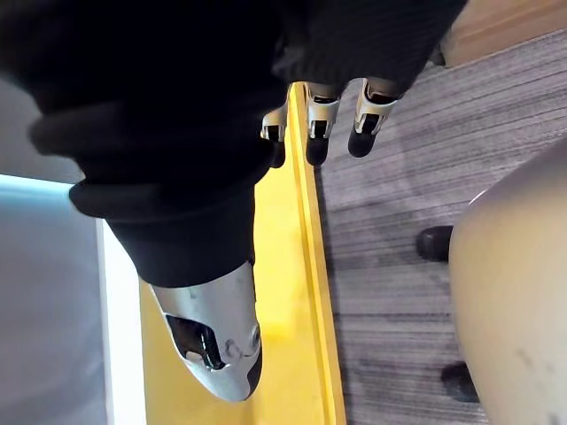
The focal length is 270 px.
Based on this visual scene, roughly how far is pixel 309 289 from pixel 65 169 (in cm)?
90.3

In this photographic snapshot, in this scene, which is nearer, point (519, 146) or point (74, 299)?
point (519, 146)

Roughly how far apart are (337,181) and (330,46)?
64.6 cm

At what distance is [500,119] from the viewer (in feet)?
1.735

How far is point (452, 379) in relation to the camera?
1.695 feet

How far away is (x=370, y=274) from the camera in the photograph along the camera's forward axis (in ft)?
2.035

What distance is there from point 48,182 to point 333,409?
3.276ft

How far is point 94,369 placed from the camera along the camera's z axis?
0.824 m

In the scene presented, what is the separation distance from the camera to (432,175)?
577 mm

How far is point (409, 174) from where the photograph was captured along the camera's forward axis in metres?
0.600

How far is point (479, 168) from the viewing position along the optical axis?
1.766 feet

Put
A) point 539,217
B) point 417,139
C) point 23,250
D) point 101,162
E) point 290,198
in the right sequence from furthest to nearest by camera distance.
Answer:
1. point 23,250
2. point 417,139
3. point 290,198
4. point 539,217
5. point 101,162

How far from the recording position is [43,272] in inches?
30.26

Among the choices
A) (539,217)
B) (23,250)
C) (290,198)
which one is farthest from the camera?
(23,250)

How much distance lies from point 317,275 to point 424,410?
367 millimetres

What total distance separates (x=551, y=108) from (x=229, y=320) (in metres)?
0.716

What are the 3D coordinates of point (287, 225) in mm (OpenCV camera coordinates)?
(19, 6, 500)

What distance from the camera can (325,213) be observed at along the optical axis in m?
0.687

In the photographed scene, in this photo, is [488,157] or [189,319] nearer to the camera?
[189,319]

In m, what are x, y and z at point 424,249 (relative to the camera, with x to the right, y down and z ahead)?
(0.309, 0.057, 0.562)

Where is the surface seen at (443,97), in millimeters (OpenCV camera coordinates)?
(359, -269, 579)

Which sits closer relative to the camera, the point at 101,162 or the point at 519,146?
the point at 101,162

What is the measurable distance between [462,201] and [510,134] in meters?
0.153
